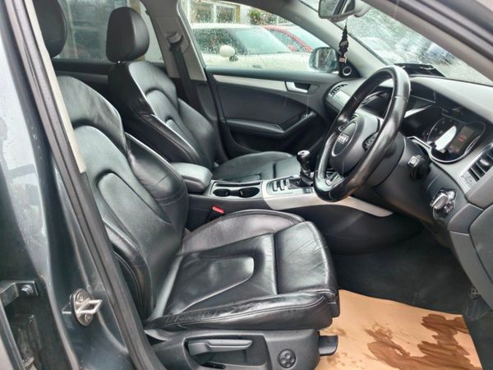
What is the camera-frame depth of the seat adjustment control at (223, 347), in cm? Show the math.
Opposite edges: (187, 349), (252, 341)
True size parallel to the image plane ~ 16.2 cm
Size in pixels = sqrt((252 - 187)**2 + (349 - 341)**2) = 65 px
Focal length ~ 330 px
Distance = focal length * true size / size in pixels = 330 * 16.2 / 65 = 82.2 cm
